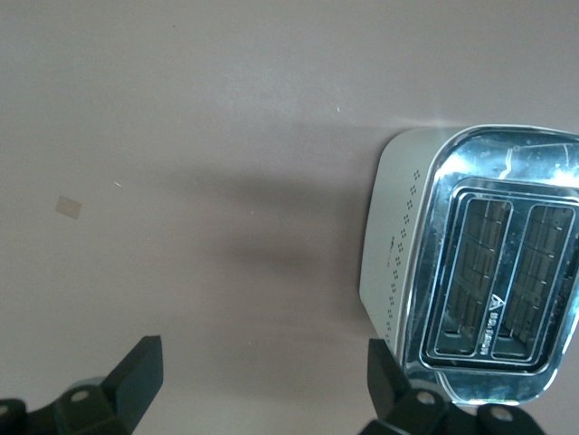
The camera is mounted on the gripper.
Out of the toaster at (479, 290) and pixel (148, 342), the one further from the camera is the toaster at (479, 290).
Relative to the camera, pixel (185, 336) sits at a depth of 49.3 cm.
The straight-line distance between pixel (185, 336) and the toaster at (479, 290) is 38.0 cm.
